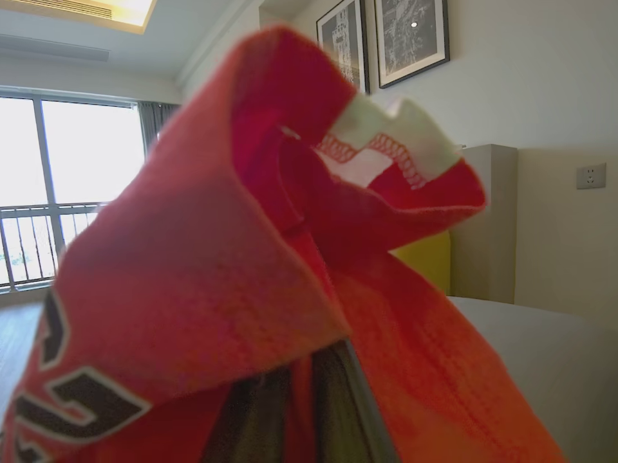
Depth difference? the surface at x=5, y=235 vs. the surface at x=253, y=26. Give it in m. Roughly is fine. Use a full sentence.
The additional distance from the camera to the surface at x=5, y=235, beyond the surface at x=253, y=26, is 0.5 m.
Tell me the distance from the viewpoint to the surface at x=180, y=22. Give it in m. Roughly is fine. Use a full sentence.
The distance from the camera to the surface at x=180, y=22 is 2.4 m.
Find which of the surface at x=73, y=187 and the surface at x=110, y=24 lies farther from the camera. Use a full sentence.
Of the two, the surface at x=73, y=187 and the surface at x=110, y=24, the farther is the surface at x=73, y=187.
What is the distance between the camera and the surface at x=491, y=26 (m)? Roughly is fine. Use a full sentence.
Relative to the camera, the surface at x=491, y=26 sits at a depth of 1.2 m.
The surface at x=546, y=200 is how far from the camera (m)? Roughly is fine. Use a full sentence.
From where the picture was taken, the surface at x=546, y=200 is about 1.1 m away.
